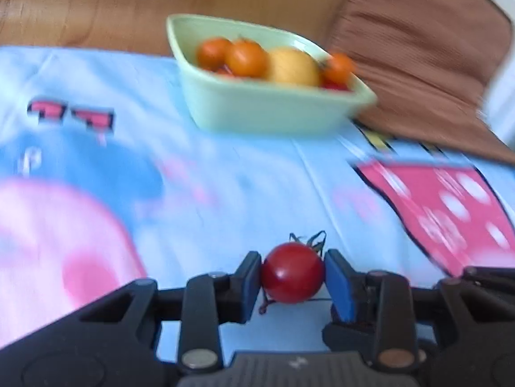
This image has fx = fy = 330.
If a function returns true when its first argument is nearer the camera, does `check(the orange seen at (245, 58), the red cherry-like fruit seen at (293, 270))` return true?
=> no
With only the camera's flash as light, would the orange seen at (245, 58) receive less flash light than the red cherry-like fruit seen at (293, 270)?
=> yes
